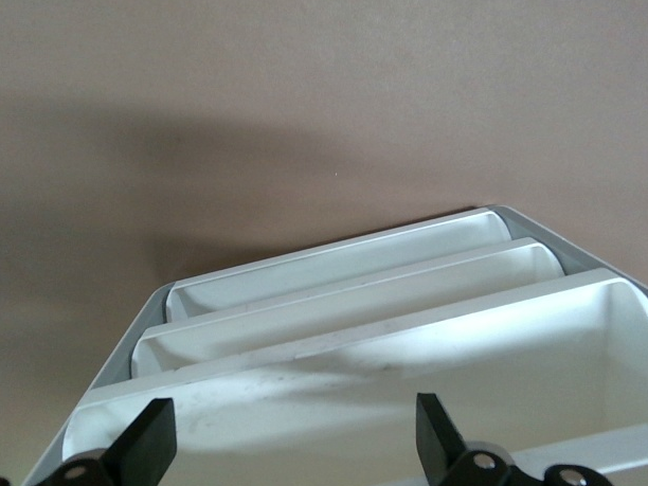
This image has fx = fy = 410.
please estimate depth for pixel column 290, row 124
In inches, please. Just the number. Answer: 11.4
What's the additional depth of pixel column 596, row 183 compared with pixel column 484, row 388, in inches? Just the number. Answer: 5.1
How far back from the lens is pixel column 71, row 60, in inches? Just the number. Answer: 10.4
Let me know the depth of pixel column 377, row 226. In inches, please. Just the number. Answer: 12.7
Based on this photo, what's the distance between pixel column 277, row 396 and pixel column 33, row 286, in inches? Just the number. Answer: 9.8
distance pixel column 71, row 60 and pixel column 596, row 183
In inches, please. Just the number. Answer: 15.4
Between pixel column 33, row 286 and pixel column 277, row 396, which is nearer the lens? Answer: pixel column 277, row 396
